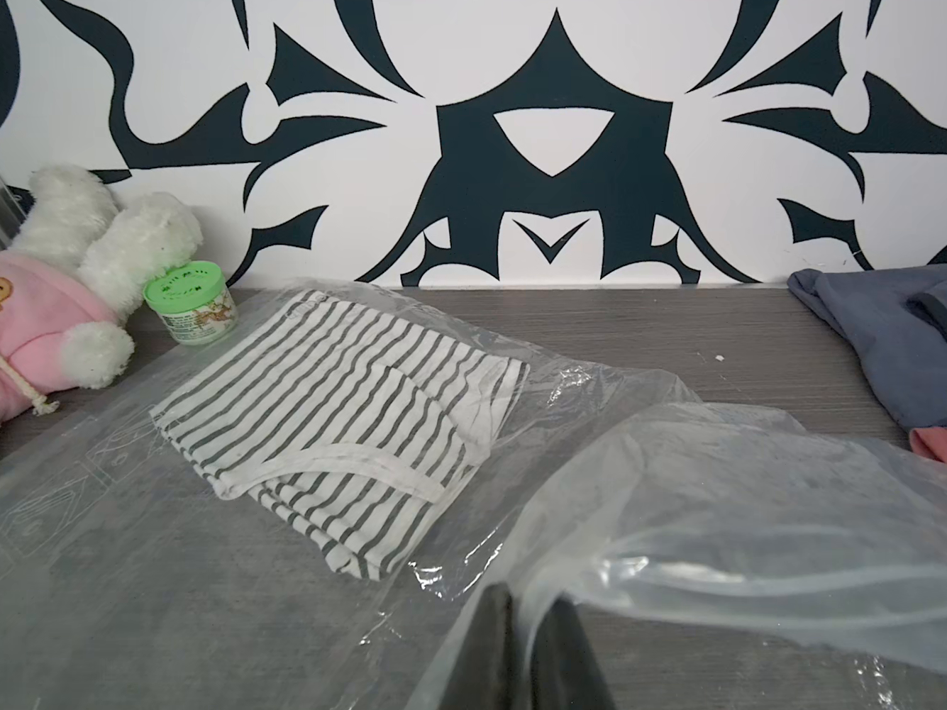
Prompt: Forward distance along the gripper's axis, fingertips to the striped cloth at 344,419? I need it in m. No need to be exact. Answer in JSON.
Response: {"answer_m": 0.27}

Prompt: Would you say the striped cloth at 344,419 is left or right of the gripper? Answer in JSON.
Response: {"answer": "left"}

